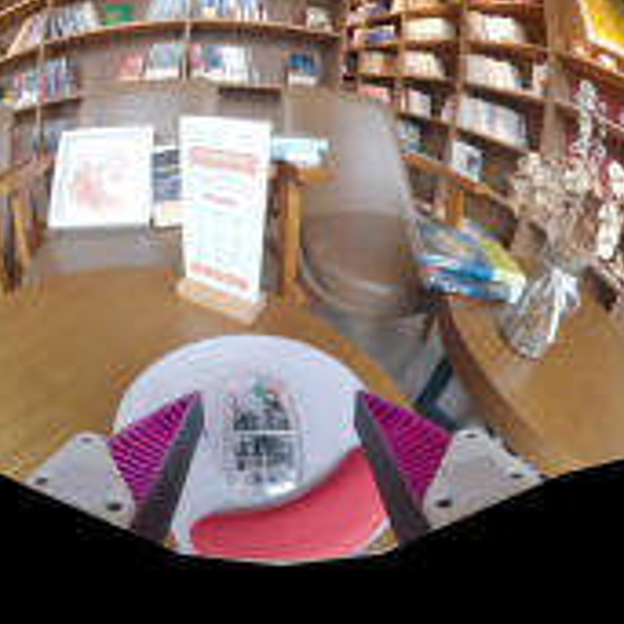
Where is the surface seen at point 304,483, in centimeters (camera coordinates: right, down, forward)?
(-0.3, 13.4, 22.4)

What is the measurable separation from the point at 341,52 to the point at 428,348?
1668 mm

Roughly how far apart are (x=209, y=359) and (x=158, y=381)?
0.189 ft

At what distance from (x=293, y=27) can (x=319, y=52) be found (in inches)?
15.86

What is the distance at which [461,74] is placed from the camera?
5.409 ft

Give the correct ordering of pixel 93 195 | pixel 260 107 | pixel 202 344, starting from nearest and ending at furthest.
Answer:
pixel 202 344 < pixel 93 195 < pixel 260 107

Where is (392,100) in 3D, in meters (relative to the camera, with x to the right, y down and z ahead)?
(0.896, -2.145, 2.707)

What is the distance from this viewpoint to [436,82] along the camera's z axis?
6.742 ft

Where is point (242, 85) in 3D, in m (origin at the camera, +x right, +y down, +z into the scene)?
(-0.356, -1.229, 1.397)

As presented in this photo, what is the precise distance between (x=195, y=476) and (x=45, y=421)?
153 millimetres

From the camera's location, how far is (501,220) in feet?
6.540

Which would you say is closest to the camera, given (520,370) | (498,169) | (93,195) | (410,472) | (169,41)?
(410,472)

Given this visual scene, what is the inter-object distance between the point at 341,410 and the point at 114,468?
0.756 ft

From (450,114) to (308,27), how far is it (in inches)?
52.38

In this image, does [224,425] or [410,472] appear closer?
[410,472]

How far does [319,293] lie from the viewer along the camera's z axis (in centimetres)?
75.2

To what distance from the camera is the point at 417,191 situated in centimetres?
286.1

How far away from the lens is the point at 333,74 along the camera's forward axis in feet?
5.046

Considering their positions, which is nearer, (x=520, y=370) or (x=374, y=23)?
(x=520, y=370)

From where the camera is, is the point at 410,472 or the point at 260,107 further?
the point at 260,107

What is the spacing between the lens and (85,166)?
2.098 feet

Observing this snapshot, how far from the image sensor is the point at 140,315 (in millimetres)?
339

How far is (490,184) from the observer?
2.056 m
